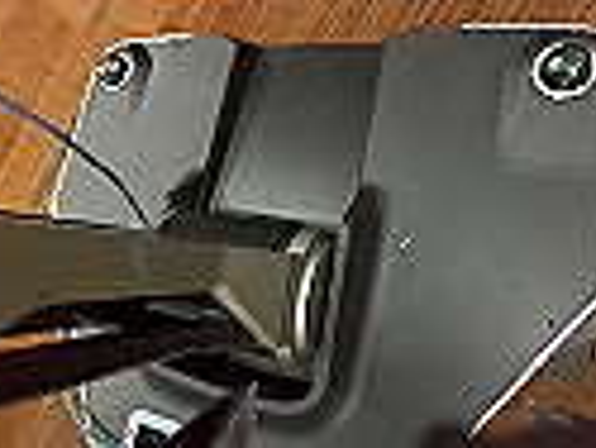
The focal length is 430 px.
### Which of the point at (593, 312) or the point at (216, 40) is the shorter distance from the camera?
point at (593, 312)

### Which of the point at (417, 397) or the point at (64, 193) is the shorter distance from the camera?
point at (417, 397)

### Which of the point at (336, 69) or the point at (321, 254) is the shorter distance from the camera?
point at (321, 254)

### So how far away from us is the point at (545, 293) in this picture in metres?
0.361

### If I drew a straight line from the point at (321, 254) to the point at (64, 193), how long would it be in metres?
0.403

